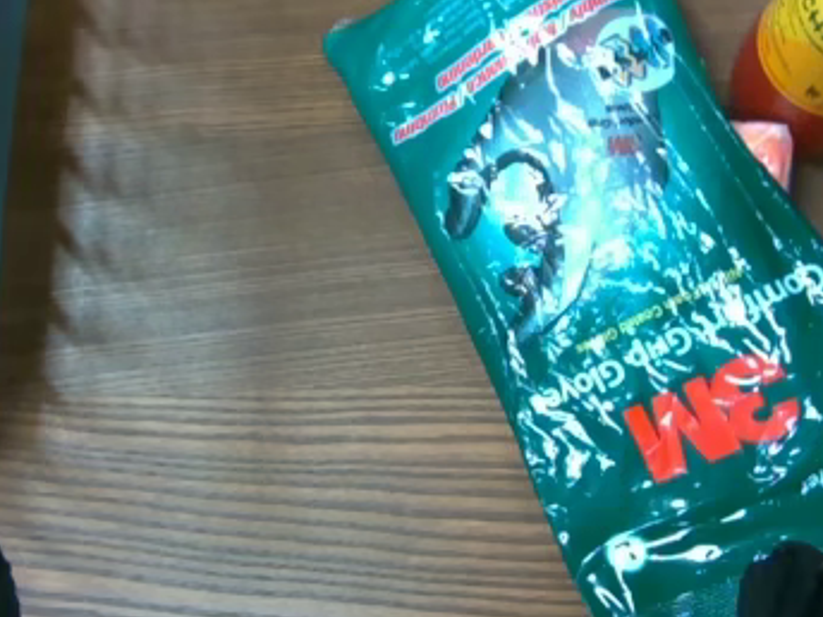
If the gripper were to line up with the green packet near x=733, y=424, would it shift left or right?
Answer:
right
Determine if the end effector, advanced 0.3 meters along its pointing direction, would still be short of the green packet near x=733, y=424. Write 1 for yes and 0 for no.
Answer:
0
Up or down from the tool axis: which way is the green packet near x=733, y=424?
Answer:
down
